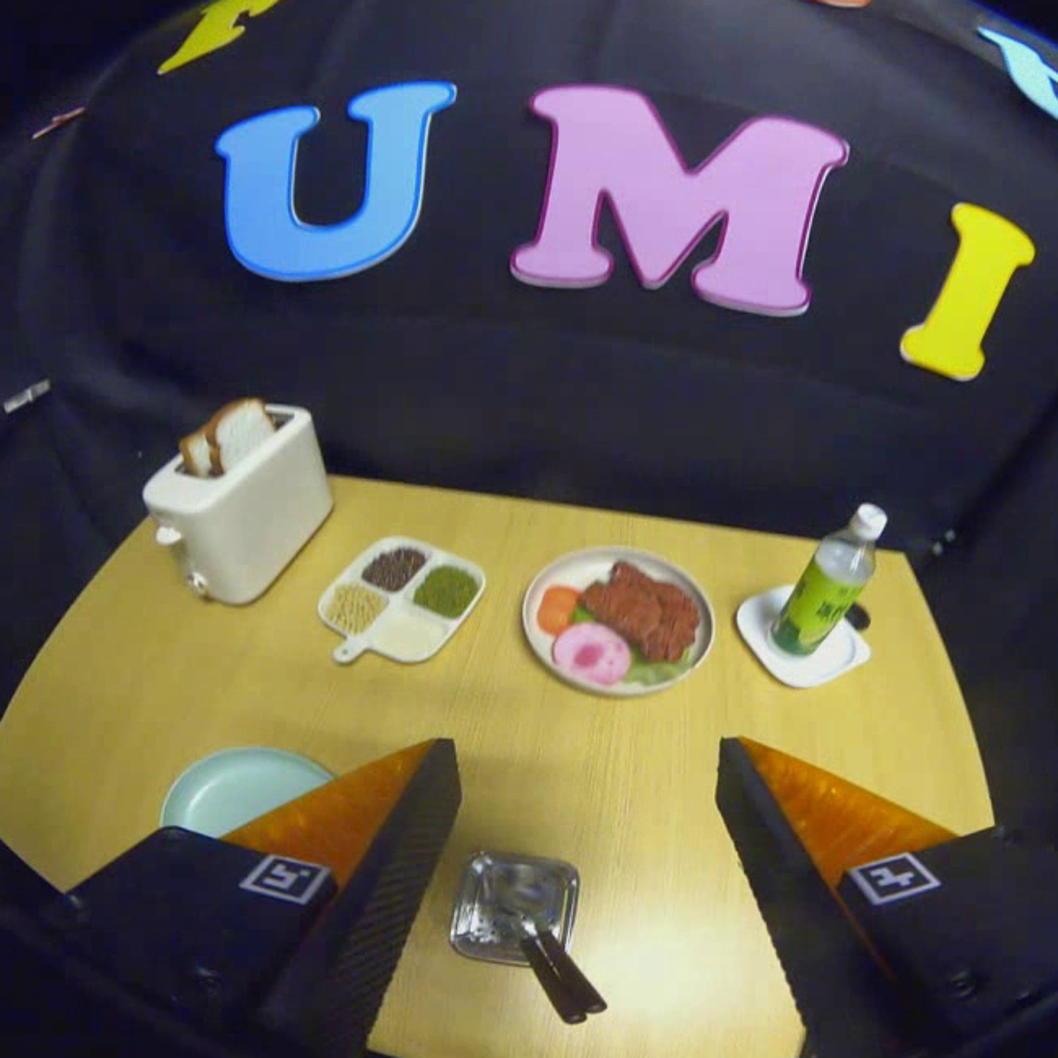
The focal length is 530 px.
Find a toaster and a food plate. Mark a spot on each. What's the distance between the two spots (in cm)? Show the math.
Toaster: pixel (235, 523), depth: about 46.9 cm
Food plate: pixel (611, 669), depth: about 50.6 cm
Gap across the image: about 42.8 cm
Depth gap = 50.6 - 46.9 = 3.7 cm
Straight-line distance = sqrt(gap across the image^2 + depth gap^2) = sqrt(42.8^2 + 3.7^2) = 43.0 cm
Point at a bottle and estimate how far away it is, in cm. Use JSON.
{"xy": [842, 563], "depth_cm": 45.5}
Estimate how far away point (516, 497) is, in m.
0.789
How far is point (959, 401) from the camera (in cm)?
61.7
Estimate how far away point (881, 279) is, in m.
0.503
